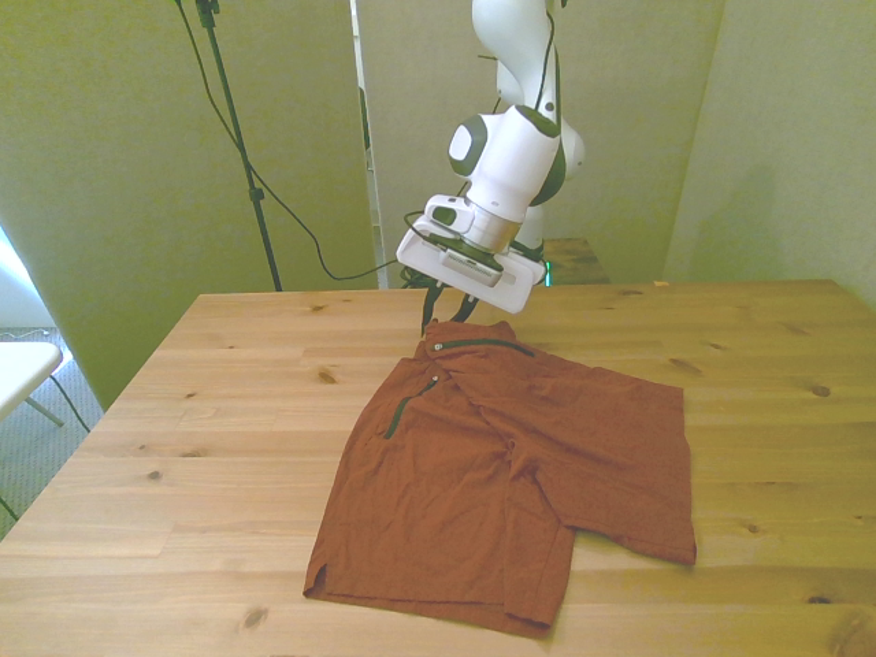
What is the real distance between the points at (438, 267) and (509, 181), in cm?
16.0
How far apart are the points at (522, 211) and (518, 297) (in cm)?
12.4
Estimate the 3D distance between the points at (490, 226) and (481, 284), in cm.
9.4
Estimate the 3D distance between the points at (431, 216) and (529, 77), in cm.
29.5
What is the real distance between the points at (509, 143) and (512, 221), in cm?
9.8
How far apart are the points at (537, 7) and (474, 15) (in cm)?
9.2
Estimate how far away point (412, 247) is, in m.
0.757
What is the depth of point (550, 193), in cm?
79.9
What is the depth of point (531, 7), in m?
0.767
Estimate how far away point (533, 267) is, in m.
0.761
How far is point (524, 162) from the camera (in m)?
0.667
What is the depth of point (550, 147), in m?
0.669
